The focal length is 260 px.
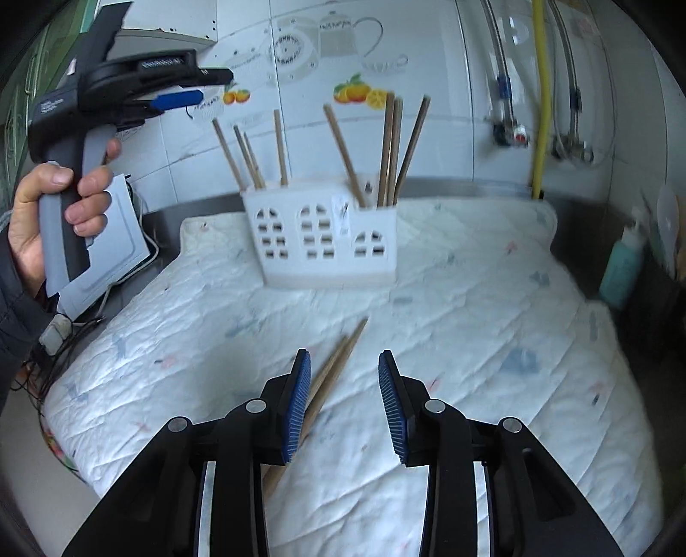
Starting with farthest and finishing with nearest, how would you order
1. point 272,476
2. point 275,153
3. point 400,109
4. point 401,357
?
point 275,153
point 401,357
point 400,109
point 272,476

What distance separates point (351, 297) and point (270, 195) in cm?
16.3

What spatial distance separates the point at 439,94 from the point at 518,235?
278 mm

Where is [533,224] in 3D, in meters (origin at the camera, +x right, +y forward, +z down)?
(0.336, 0.364, -0.118)

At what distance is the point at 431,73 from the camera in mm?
301

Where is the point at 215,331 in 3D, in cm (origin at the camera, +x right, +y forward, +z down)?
(-16.2, 30.6, 5.0)

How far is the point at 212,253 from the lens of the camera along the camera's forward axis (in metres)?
0.514

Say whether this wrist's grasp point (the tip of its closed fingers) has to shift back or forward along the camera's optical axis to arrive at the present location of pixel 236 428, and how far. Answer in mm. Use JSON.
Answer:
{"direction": "back", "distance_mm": 64}

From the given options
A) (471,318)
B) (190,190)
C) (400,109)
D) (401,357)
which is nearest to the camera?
(400,109)

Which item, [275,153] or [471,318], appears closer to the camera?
[471,318]

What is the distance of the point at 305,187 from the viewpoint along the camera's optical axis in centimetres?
28.4

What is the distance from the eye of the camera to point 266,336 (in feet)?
0.955

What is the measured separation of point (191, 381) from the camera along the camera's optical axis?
239 mm

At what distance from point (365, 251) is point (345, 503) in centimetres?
27.1

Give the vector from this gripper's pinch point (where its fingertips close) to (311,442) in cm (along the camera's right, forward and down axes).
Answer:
(-2.6, 5.2, 8.1)

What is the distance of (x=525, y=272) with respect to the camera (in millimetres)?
339

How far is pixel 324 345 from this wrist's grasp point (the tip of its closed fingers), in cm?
14.5

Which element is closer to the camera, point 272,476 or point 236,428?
point 236,428

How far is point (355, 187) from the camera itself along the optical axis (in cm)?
27.3

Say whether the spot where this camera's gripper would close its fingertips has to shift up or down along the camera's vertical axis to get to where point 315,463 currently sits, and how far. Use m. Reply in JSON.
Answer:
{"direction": "down", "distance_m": 0.091}

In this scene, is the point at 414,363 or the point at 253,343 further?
the point at 253,343

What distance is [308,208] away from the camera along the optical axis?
0.979ft

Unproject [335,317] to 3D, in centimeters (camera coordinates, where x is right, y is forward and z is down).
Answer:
(-0.8, 30.9, 3.0)

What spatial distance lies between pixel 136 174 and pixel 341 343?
2.449 ft

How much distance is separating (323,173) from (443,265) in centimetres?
27.0

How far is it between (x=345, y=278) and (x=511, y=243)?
0.307 meters

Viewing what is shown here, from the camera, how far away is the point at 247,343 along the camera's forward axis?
0.284 metres
